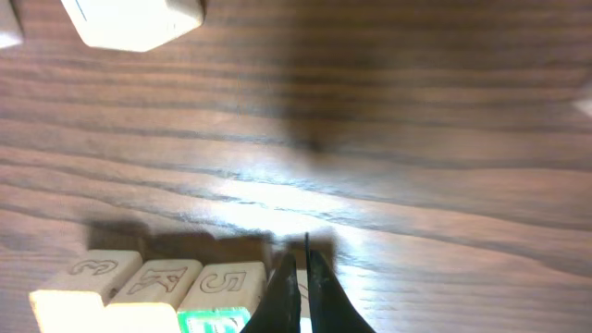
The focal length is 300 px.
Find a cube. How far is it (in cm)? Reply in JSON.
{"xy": [120, 24], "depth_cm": 8.9}
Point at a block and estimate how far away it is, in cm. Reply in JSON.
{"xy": [220, 302], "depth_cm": 11.8}
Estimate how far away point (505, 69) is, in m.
0.109
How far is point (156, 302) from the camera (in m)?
0.119
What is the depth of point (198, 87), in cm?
12.2
